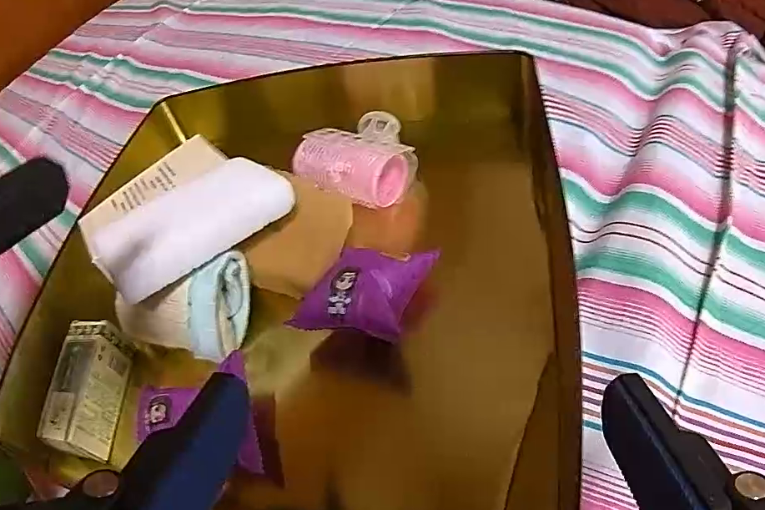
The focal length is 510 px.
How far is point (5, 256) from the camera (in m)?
0.335
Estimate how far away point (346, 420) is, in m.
0.223
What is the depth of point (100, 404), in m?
0.215
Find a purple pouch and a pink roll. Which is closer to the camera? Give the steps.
Purple pouch: pixel (368, 290), depth: about 22.5 cm
Pink roll: pixel (373, 173), depth: about 28.1 cm
Depths: 22.5 < 28.1
Closer to the camera: purple pouch
